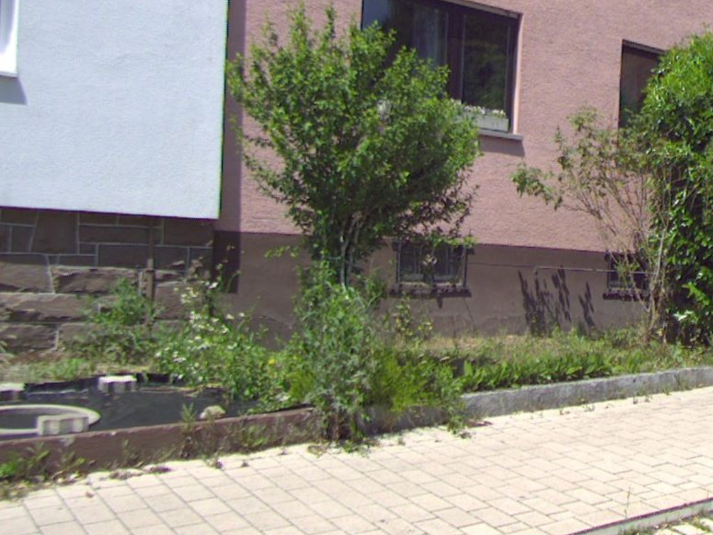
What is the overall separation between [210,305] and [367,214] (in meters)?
2.38

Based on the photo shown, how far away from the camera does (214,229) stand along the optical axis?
861 cm

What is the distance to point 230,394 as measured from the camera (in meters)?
6.70

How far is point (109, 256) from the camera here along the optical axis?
26.8 feet

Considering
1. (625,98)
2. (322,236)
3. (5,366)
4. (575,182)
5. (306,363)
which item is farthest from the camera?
(625,98)

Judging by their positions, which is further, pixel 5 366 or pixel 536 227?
pixel 536 227

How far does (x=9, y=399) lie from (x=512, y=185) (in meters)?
5.41

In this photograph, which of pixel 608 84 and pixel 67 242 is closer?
pixel 67 242

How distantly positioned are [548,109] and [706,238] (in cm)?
251

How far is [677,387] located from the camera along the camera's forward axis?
24.1 feet

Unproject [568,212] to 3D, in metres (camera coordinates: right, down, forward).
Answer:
(2.44, -0.61, 10.38)

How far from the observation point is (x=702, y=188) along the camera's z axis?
8541 mm

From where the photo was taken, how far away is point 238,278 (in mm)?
8699

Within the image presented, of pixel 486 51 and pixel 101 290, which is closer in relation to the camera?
pixel 101 290

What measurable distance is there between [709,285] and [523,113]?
281 cm

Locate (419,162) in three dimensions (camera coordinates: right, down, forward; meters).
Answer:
(0.48, -0.74, 6.79)

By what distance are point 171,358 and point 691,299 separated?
5.23 meters

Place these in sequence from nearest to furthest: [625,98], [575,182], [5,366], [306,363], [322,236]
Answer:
1. [306,363]
2. [322,236]
3. [5,366]
4. [575,182]
5. [625,98]

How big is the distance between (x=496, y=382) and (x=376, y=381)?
41.1 inches

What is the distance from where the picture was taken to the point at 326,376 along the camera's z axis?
577cm

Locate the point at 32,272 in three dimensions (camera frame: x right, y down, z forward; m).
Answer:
(-2.49, 0.03, 7.93)

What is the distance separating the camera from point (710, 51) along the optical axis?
29.1ft

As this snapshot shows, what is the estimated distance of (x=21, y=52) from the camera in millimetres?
7715
